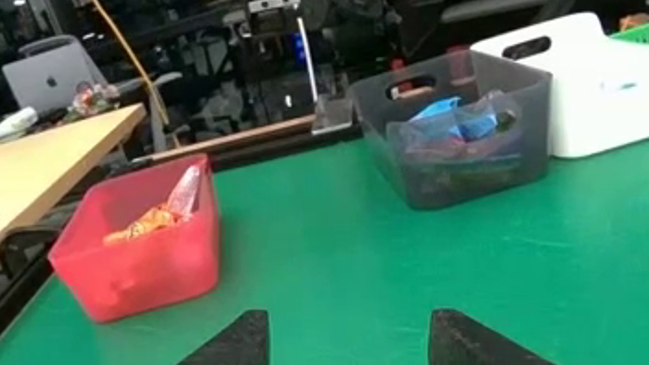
> Depth comparison between the point at (x=192, y=87) and the red bin @ (x=135, y=270): which is farther?
the point at (x=192, y=87)
> Depth comparison between the white bin @ (x=624, y=104) and the point at (x=207, y=102): which is farther?
the point at (x=207, y=102)
> Depth comparison between the point at (x=515, y=72) and the point at (x=247, y=332): which is farther?
the point at (x=515, y=72)
> Depth comparison between the point at (x=192, y=209) and the point at (x=129, y=364): which is farther?
the point at (x=192, y=209)
> Depth comparison between the point at (x=616, y=227) and the grey bin @ (x=467, y=176): which is farther?
the grey bin @ (x=467, y=176)
